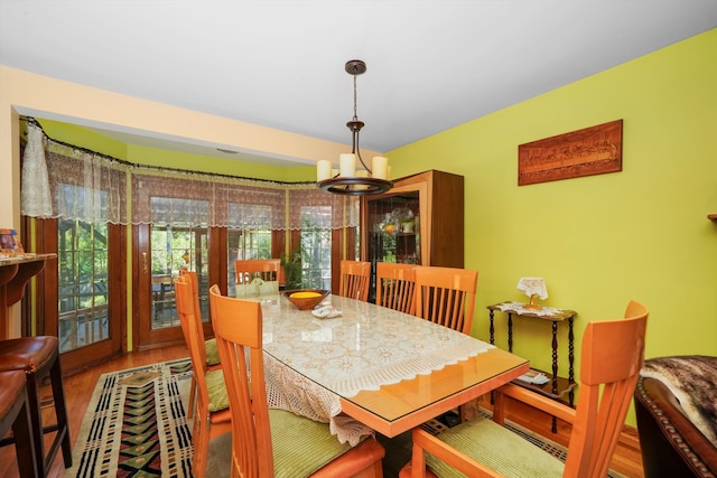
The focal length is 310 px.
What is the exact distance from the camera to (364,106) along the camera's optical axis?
2547 mm

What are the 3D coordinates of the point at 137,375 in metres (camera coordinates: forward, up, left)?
(2.85, -1.24, 2.01)

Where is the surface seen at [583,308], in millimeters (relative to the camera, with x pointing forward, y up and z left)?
(2154, -478, -1546)

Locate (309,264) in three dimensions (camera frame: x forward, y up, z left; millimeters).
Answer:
(4477, -369, 697)

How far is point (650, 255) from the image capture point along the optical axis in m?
1.87

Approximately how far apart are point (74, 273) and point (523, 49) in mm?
4064

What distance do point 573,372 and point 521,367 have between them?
1.40 m

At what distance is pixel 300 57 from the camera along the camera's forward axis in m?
1.86

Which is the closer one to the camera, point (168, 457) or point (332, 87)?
point (168, 457)

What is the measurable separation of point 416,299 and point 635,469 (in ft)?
4.67

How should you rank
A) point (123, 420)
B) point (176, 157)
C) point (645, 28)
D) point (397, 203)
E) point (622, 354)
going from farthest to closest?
point (176, 157), point (397, 203), point (123, 420), point (645, 28), point (622, 354)

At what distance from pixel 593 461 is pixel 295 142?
3.05m

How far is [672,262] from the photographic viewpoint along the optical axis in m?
1.80

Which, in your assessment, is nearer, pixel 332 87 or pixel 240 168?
pixel 332 87

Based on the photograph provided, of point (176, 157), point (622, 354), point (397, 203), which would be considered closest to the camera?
point (622, 354)

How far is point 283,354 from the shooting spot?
1.31 meters

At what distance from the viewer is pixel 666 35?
5.55ft

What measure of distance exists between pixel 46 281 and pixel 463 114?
388 centimetres

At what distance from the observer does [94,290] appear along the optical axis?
10.3 feet

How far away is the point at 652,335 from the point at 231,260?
13.5 feet

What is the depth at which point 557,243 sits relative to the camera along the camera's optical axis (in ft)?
7.52

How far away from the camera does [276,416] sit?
125 cm

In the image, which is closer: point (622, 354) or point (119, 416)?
point (622, 354)
